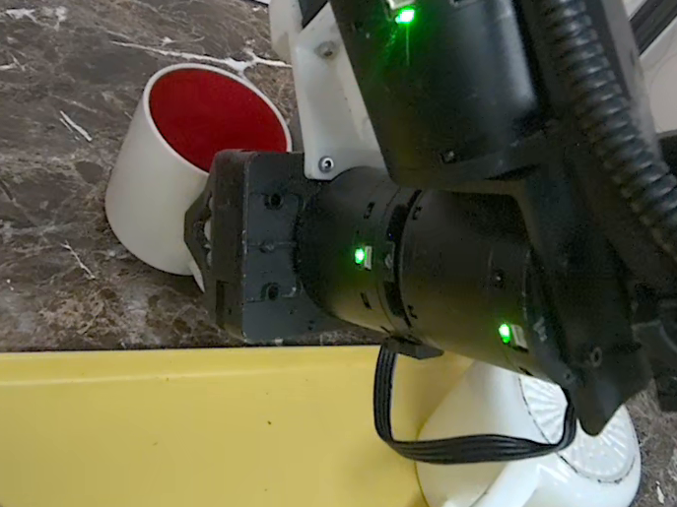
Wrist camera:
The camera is 29.9 cm above the work surface.
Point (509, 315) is 19.6 cm above the work surface.
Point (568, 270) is 21.2 cm above the work surface.
